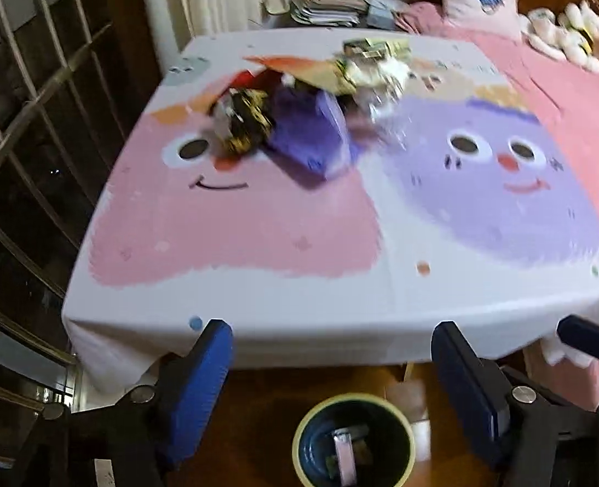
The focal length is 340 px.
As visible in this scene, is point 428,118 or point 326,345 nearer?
point 326,345

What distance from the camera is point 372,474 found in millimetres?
694

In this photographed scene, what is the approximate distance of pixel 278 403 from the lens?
0.886 m

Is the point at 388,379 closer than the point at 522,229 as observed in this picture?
No

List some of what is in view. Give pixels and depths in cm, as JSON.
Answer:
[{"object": "round blue bin", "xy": [353, 449], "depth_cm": 75.8}]

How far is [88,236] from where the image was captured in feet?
1.240

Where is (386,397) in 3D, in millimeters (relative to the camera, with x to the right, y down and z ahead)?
(243, 446, 881)

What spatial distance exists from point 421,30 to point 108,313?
1.450 metres

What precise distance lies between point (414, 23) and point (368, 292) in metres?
1.370

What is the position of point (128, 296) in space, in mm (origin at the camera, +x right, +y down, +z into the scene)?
(-186, 57, 331)

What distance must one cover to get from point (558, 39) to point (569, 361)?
1.625m

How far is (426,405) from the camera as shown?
857 mm

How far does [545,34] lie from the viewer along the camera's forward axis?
1.117 m

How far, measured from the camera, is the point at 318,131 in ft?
1.276

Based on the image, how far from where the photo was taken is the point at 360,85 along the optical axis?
16.92 inches

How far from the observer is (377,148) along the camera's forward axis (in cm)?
44.2

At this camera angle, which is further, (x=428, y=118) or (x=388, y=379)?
(x=388, y=379)

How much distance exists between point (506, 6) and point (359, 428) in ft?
5.866
